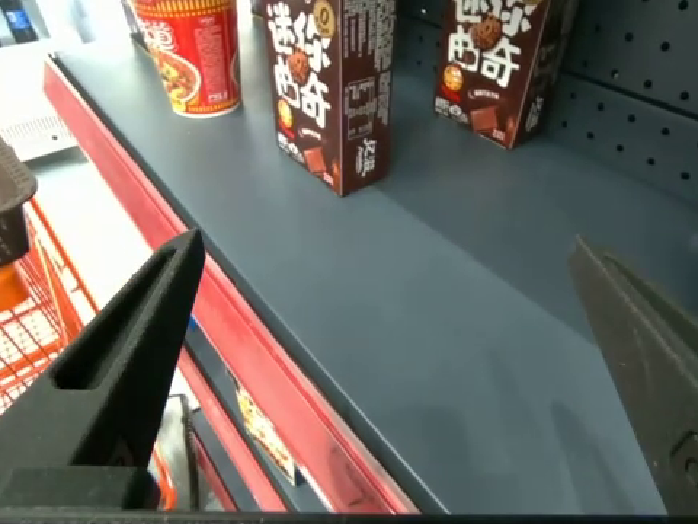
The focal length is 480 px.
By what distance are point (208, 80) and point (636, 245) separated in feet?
1.099

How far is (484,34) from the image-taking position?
1.167ft

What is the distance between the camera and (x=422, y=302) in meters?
0.250

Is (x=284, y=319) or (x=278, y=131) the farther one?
(x=278, y=131)

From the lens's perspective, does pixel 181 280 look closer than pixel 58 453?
No

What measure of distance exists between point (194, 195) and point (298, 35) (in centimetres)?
12.1

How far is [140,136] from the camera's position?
370 mm

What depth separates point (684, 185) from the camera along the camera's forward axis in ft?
1.093

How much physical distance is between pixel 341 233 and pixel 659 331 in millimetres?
215

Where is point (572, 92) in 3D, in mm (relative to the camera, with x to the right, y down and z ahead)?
(177, -134, 373)

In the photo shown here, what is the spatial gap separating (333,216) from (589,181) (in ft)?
0.592

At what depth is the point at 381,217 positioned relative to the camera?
304mm

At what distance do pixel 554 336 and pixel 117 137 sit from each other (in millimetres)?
348

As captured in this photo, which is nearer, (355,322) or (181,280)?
(181,280)

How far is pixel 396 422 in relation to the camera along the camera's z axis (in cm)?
20.8

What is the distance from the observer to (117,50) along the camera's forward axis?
1.589 feet

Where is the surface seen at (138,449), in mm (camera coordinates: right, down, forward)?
(-38, 34, 86)

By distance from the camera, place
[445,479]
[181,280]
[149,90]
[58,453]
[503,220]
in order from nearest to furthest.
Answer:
[58,453], [181,280], [445,479], [503,220], [149,90]

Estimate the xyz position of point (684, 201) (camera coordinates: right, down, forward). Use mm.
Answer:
(226, -41, 316)

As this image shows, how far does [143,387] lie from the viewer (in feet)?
0.288

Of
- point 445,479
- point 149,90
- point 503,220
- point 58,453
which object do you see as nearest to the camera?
point 58,453

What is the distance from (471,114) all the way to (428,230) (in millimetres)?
157

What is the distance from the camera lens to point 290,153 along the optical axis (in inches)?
13.97
